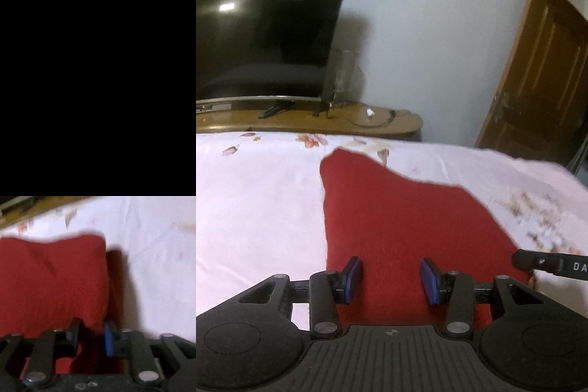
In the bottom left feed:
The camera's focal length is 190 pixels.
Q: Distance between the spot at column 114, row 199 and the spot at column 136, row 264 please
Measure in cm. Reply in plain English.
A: From the spot at column 114, row 199 to the spot at column 136, row 264 it is 24.0 cm.
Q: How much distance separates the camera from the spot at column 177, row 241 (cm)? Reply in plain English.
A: From the viewpoint of this photo, the spot at column 177, row 241 is 26.2 cm away.
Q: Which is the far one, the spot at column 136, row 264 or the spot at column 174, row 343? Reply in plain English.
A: Comparing the spot at column 136, row 264 with the spot at column 174, row 343, the object at greater depth is the spot at column 136, row 264.
